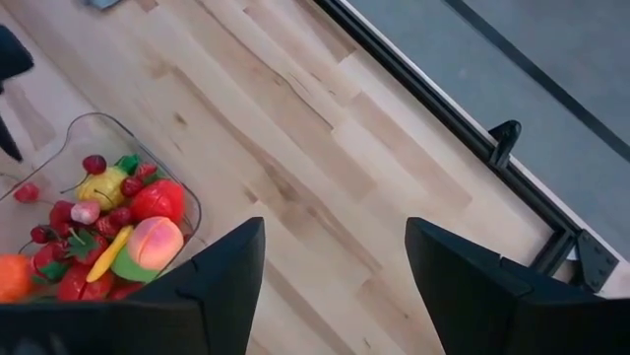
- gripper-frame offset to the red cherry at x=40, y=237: left: 12.7 inches / down: 5.4 inches / forward: 8.7 inches
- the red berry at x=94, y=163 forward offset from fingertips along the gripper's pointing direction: 9.7 inches
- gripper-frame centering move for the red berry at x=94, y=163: left: 10.1 inches / down: 2.2 inches
